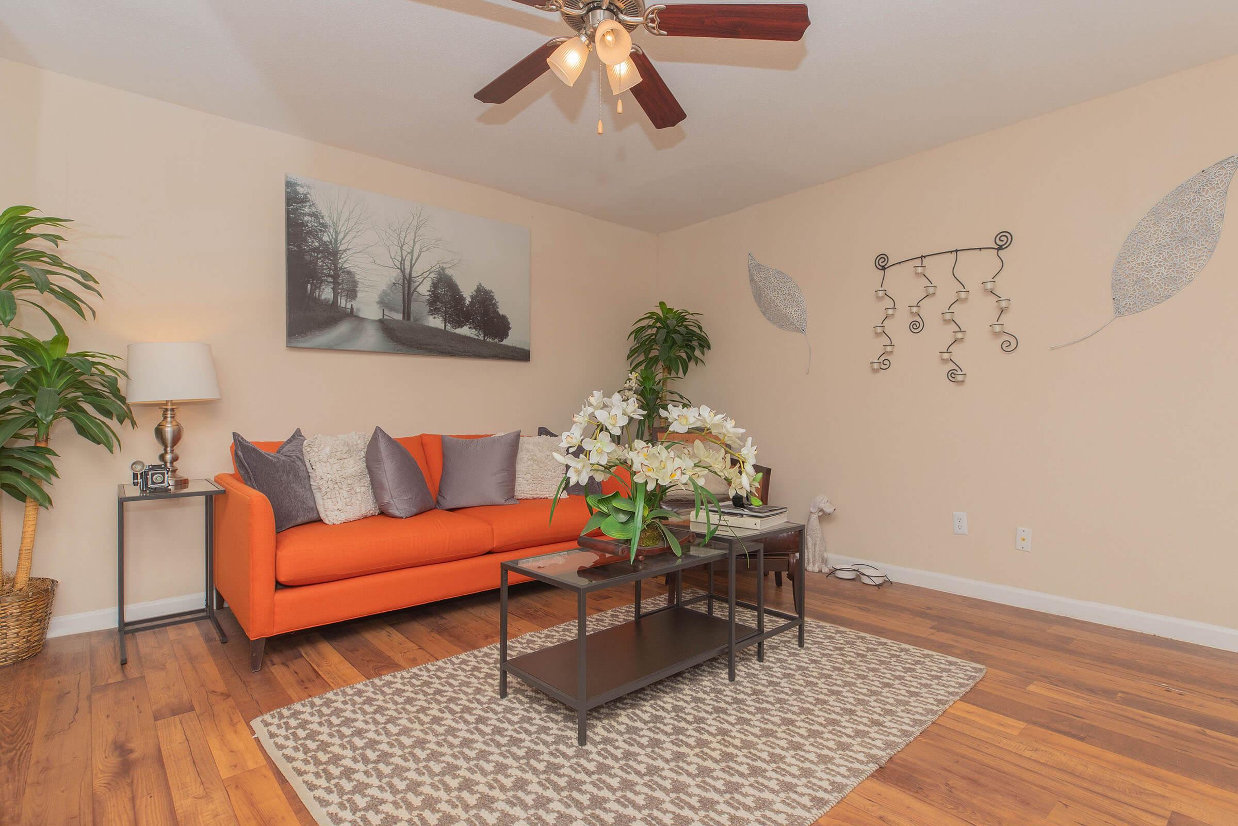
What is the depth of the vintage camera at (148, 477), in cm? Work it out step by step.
Edge pixels: (131, 476), (171, 476)
True span ≈ 17.7 cm
Span in pixels = 171 - 131 = 40 px
Focal length ≈ 600 px
Distance = focal length * true span / span in pixels = 600 * 17.7 / 40 = 265.5 cm
